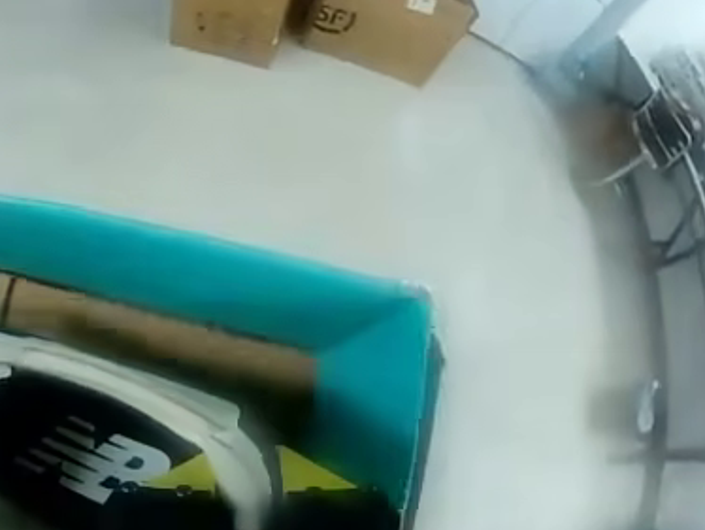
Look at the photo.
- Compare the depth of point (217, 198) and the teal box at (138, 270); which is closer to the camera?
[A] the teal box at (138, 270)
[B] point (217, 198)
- A
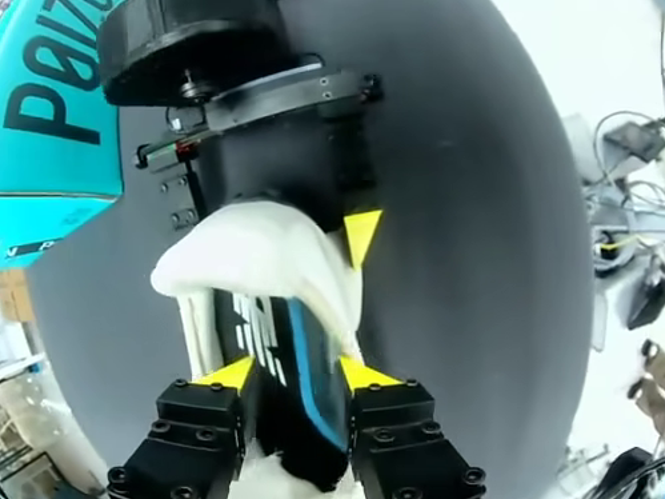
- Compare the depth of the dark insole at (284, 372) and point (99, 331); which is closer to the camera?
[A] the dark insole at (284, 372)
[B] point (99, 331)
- A
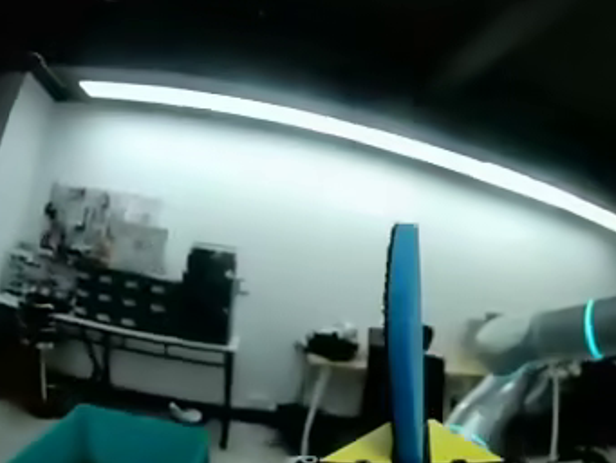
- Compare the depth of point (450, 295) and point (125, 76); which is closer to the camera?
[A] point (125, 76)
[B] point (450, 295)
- A
